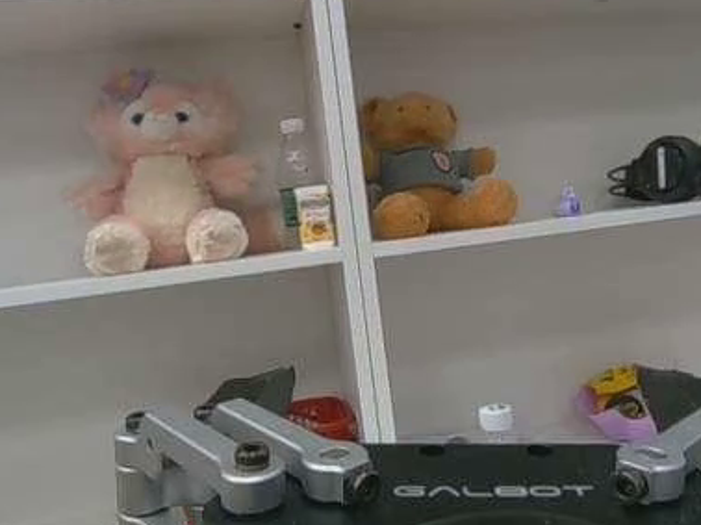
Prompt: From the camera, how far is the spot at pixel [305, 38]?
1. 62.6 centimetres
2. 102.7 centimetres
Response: 2

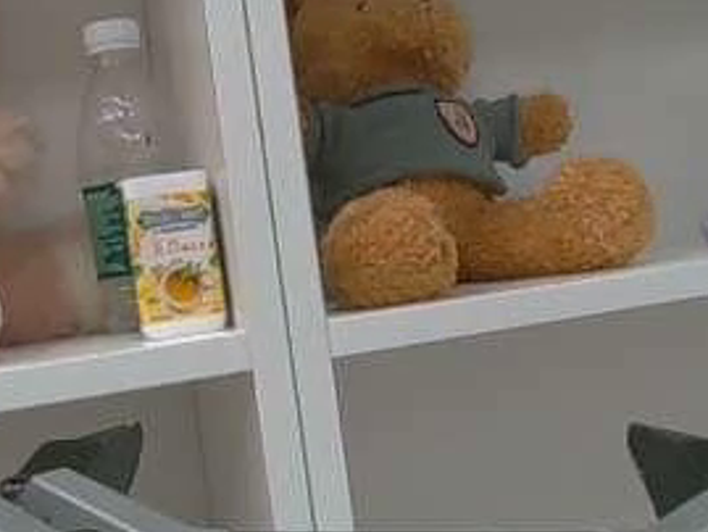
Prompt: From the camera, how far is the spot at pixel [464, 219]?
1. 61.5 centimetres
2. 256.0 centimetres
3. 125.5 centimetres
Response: 1

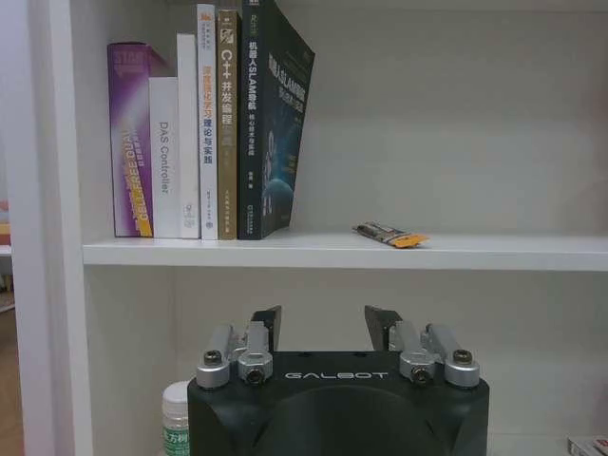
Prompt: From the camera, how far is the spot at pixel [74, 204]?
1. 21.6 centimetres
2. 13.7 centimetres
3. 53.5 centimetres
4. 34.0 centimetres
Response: 4

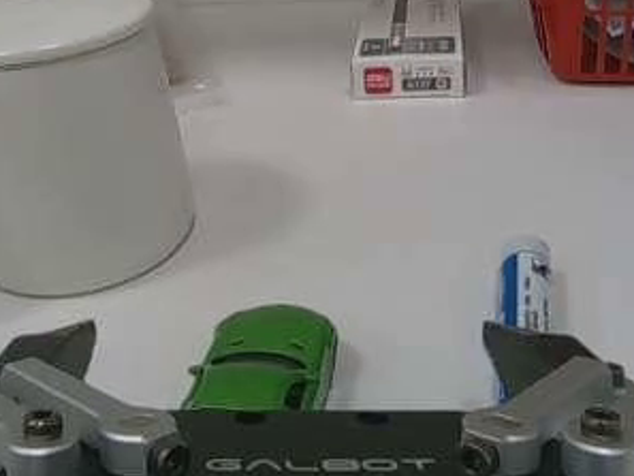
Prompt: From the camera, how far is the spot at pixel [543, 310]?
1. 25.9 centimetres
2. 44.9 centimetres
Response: 1

